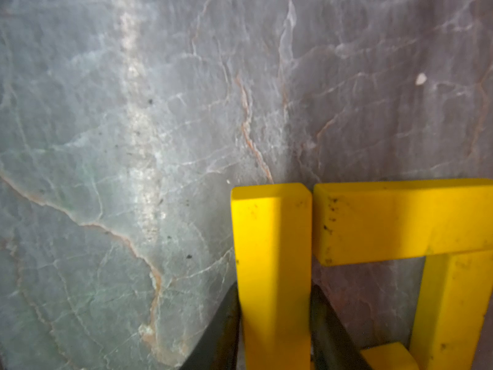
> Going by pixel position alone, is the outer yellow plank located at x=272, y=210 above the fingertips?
yes
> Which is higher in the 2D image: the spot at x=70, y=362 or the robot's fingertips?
the robot's fingertips
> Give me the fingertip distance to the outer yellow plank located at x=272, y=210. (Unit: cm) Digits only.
4.8
